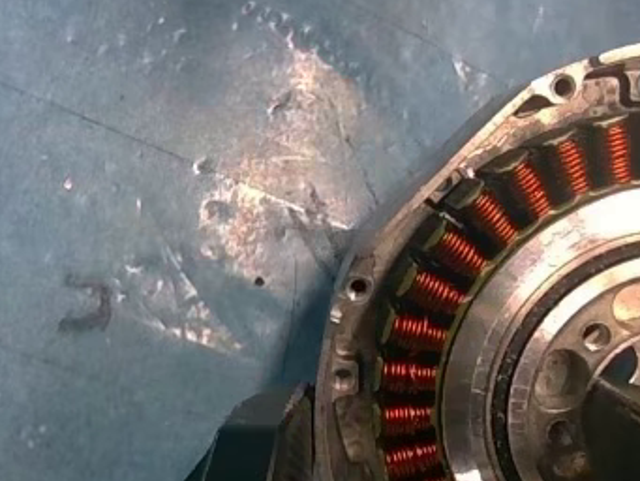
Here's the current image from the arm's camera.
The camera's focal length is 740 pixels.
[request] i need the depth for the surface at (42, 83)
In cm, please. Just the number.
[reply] 11.9
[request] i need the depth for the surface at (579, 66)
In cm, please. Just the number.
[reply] 9.3
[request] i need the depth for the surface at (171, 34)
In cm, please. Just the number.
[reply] 12.3
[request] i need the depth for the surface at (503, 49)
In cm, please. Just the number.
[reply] 13.0
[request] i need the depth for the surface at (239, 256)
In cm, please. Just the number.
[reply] 12.0
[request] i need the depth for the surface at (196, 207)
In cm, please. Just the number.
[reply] 12.0
